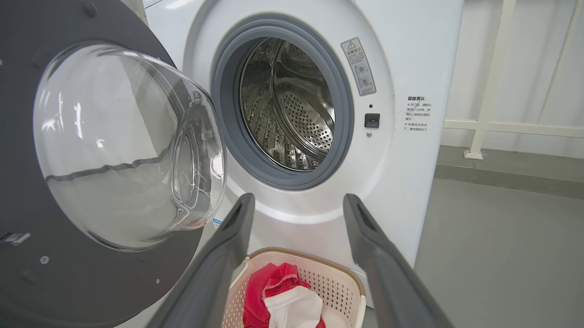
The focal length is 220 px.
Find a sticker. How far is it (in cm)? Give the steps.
Position in the image: (351, 46)
Endpoints: (349, 40), (369, 93)
Size in the image = √((369 − 349)² + (93 − 40)²) = 57 px
Real size ≈ 8.2 cm
Distance from the camera = focal length × real size / size in the image = 220 × 8.2 / 57 = 31.6 cm
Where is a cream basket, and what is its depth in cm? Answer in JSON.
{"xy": [333, 280], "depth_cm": 48.9}
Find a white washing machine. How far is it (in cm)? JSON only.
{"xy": [301, 125], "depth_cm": 78.5}
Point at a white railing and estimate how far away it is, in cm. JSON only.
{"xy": [481, 125], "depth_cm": 88.7}
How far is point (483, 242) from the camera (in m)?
0.66
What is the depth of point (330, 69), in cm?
35.0
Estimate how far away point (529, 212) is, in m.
0.74
